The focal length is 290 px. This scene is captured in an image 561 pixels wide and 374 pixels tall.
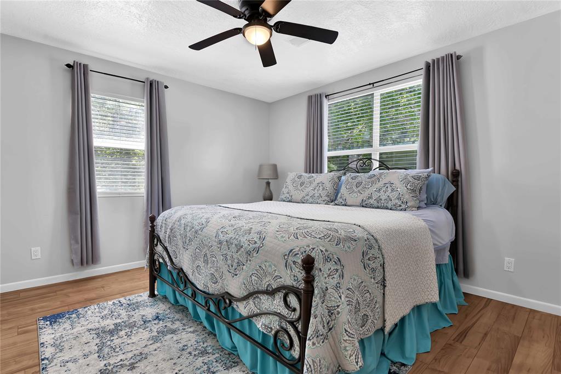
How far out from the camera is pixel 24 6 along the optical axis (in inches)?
94.0

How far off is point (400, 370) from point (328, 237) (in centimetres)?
91

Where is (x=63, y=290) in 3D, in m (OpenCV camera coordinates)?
(-2.12, 1.01, 2.85)

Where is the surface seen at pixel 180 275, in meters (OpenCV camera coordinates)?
(-0.75, 0.66, 2.20)

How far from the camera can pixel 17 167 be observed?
2873 mm

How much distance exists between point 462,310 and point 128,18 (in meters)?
3.78

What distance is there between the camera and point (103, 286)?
297 cm

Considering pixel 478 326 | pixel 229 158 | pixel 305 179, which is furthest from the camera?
pixel 229 158

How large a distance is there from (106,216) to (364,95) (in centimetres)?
352

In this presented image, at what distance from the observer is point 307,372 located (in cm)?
115

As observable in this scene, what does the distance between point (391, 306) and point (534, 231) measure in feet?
5.96

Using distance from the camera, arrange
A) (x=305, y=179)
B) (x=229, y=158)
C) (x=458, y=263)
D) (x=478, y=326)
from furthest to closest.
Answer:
1. (x=229, y=158)
2. (x=305, y=179)
3. (x=458, y=263)
4. (x=478, y=326)

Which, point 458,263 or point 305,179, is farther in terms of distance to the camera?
point 305,179

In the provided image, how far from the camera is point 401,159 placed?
3.45m

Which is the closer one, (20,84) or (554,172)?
(554,172)

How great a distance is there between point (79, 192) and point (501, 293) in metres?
4.27

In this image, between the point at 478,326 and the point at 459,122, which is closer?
the point at 478,326

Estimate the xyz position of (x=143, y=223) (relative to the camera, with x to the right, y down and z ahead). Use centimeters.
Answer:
(-172, 46, 366)

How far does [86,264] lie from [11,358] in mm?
1536

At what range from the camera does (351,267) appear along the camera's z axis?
138 centimetres

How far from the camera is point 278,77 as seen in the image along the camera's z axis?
3.94 m

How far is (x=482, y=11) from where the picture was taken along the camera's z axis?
7.95 feet

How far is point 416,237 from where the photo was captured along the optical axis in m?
1.95
